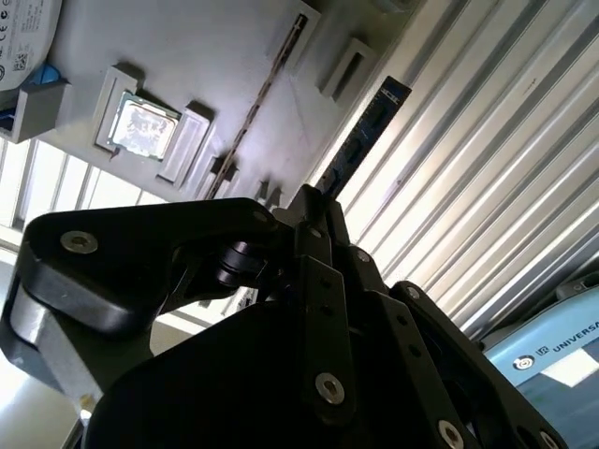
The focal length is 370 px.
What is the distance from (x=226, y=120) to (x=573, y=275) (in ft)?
1.01

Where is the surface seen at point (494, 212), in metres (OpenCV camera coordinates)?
(0.150, -0.008, 0.281)

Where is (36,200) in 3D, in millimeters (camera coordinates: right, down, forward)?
(-196, -17, 275)

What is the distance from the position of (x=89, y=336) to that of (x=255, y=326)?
0.104 feet

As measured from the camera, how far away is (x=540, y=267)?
1.006ft

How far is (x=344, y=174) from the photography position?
0.480ft

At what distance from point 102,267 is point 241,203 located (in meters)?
0.05

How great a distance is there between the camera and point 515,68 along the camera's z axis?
0.23m

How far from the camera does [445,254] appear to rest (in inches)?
11.82

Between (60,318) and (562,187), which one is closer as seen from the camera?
(60,318)

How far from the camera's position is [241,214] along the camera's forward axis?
108 millimetres

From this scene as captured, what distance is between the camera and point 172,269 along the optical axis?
8.8 cm

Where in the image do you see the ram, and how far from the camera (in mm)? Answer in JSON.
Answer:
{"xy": [364, 131], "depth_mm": 140}

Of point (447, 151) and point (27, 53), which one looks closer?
point (27, 53)

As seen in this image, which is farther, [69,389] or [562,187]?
[562,187]

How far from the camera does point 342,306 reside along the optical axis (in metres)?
0.09

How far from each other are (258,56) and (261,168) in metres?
0.07

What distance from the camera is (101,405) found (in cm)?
5.4

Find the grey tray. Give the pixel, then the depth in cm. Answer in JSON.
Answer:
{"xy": [188, 48], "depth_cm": 21.9}
